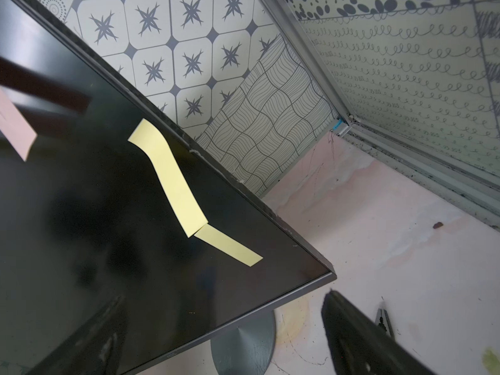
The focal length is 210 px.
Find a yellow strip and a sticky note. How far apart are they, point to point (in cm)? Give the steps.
Yellow strip: pixel (208, 233), depth ≈ 19.4 cm
Sticky note: pixel (147, 138), depth ≈ 13.8 cm
Difference in the image plane ≈ 7.9 cm
Depth difference = 19.4 − 13.8 = 5.6 cm
Total distance = √(difference in the image plane² + depth difference²) = √(7.9² + 5.6²) = 9.7 cm
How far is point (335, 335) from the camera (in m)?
0.084
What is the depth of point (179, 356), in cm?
60.6
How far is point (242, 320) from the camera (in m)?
0.299
